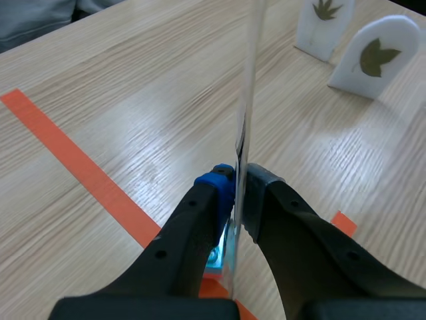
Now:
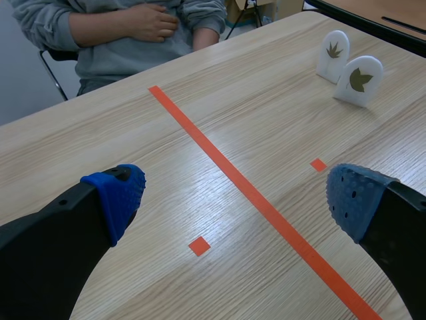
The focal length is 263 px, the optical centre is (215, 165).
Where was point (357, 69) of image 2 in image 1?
[376, 40]
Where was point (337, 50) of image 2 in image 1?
[332, 6]
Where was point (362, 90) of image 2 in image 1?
[378, 74]
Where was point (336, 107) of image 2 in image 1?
[338, 102]
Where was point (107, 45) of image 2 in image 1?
out of view
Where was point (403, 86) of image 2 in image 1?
[412, 59]
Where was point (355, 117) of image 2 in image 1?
[368, 118]
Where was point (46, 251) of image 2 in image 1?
on the gripper
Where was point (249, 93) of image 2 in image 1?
[197, 89]
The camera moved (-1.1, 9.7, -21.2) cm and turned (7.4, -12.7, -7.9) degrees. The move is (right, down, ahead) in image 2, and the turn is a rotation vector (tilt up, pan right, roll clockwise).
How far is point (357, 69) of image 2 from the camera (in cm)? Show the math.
Same point in image 1: (376, 40)
Lens distortion: small
Without the rotation = (376, 40) rotated by (-7.4, 12.7, 7.9) degrees = (475, 90)
Parallax in x = 475 - 357 = 118 px
Pixels from centre = 475 - 215 = 260 px
Depth = (focal length * move right - pixels from centre * move ahead) / parallax = (263 * (-1.1) - 260 * (-21.2)) / 118 = (-289.3 - (-5512)) / 118 = 5222.7 / 118 = 44.3 cm
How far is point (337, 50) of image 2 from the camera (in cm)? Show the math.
Same point in image 1: (332, 6)
Lens distortion: small
Without the rotation = (332, 6) rotated by (-7.4, 12.7, 7.9) degrees = (421, 53)
Parallax in x = 421 - 337 = 84 px
Pixels from centre = 421 - 215 = 206 px
Depth = (focal length * move right - pixels from centre * move ahead) / parallax = (263 * (-1.1) - 206 * (-21.2)) / 84 = (-289.3 - (-4367.2)) / 84 = 4077.9 / 84 = 48.5 cm
